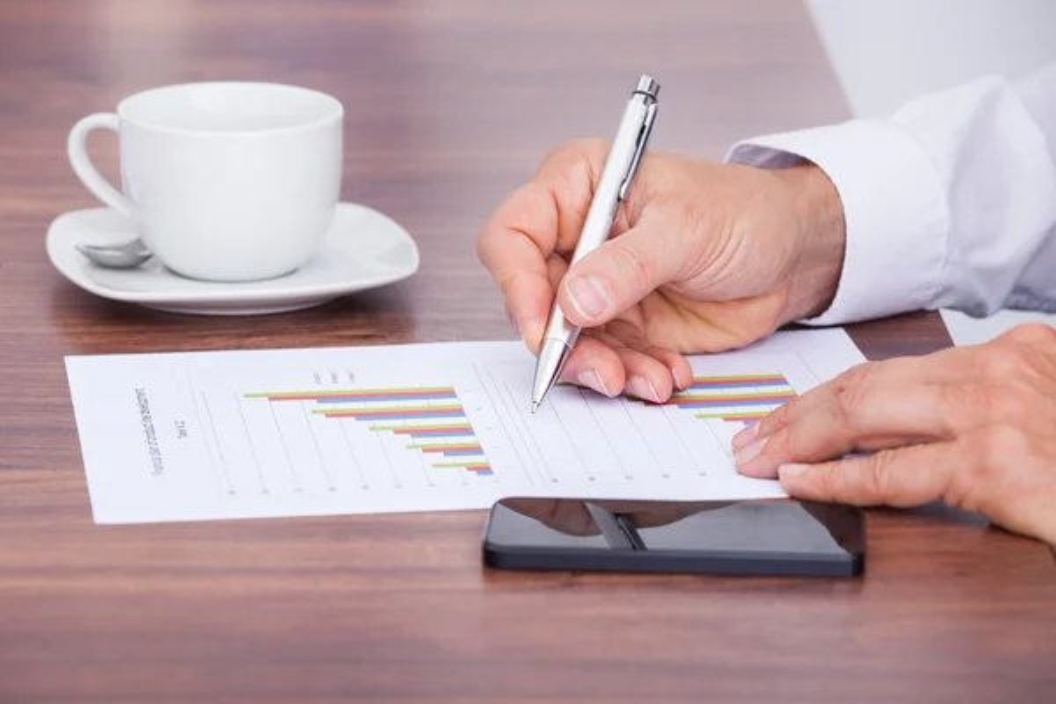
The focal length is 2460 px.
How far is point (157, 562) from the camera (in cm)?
79.9
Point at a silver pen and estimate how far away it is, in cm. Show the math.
Position in the image: (599, 224)
Edges: (532, 410), (652, 80)
Span in the image = sqrt((652 - 532)^2 + (410 - 80)^2) = 351 px
Physical span: about 13.8 cm
Distance from the camera = focal length * physical span / span in the image = 2460 * 13.8 / 351 = 96.7 cm
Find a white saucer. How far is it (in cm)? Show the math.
Position in the image: (305, 287)
Edges: (55, 266), (418, 266)
Span in the image = 418 - 55 = 363 px
Physical span: about 15.0 cm
Distance from the camera = focal length * physical span / span in the image = 2460 * 15.0 / 363 = 101.7 cm
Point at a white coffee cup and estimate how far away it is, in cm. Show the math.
Position in the image: (222, 175)
Edges: (71, 157), (338, 189)
Span in the image = sqrt((338 - 71)^2 + (189 - 157)^2) = 269 px
Physical span: about 10.9 cm
Distance from the camera = focal length * physical span / span in the image = 2460 * 10.9 / 269 = 99.7 cm
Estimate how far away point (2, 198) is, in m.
1.108
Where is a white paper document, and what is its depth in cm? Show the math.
Position in the image: (412, 428)
Edges: (81, 442), (863, 358)
Span in the image = sqrt((863 - 81)^2 + (442 - 358)^2) = 786 px
Physical span: about 28.5 cm
Distance from the camera = focal length * physical span / span in the image = 2460 * 28.5 / 786 = 89.2 cm
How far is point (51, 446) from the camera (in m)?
0.871
